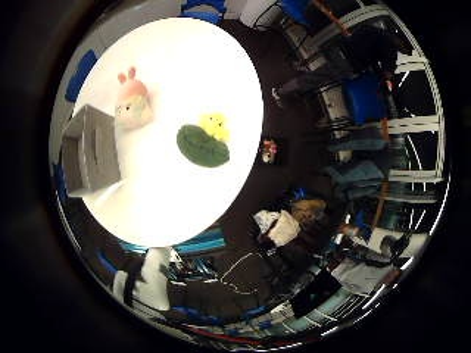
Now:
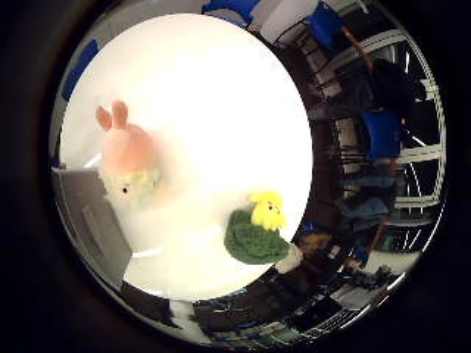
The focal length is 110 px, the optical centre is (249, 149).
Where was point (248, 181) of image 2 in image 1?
[201, 109]
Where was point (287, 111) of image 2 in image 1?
[234, 65]
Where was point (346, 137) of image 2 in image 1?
[337, 110]
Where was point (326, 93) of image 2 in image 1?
[312, 68]
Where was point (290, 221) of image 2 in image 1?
[244, 147]
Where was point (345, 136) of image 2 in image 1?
[336, 108]
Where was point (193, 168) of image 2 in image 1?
[166, 102]
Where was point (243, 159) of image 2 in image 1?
[197, 95]
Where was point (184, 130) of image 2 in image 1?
[163, 83]
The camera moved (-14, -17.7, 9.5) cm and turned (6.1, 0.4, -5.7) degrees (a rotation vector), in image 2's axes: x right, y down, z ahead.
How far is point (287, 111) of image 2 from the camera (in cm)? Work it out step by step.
Match in image 1: (234, 65)
Lens distortion: too large to triangulate
Depth ~ 29.5 cm
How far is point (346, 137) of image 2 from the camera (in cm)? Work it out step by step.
Match in image 1: (337, 110)
Lens distortion: too large to triangulate
Depth ~ 175.8 cm
